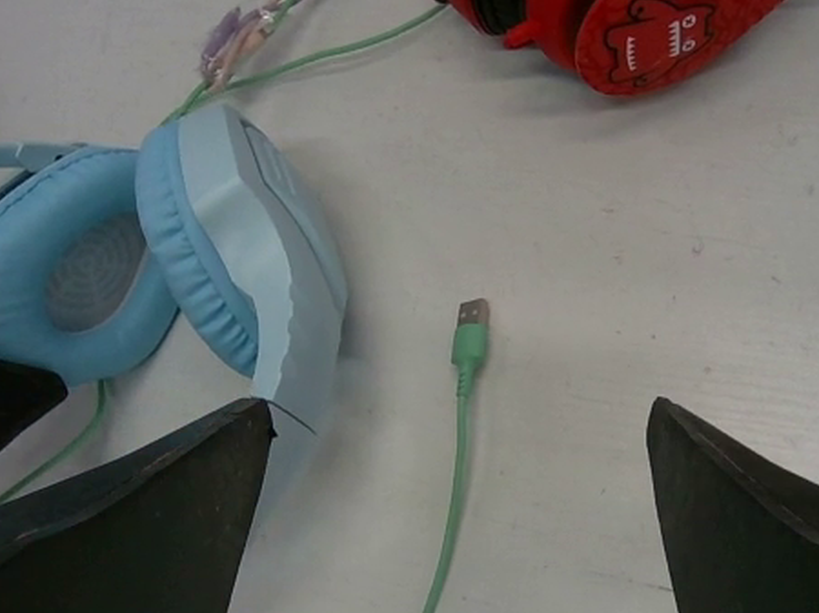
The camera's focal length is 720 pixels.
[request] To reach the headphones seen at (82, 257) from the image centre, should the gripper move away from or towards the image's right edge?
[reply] away from
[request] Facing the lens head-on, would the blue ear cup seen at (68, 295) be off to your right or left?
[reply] right
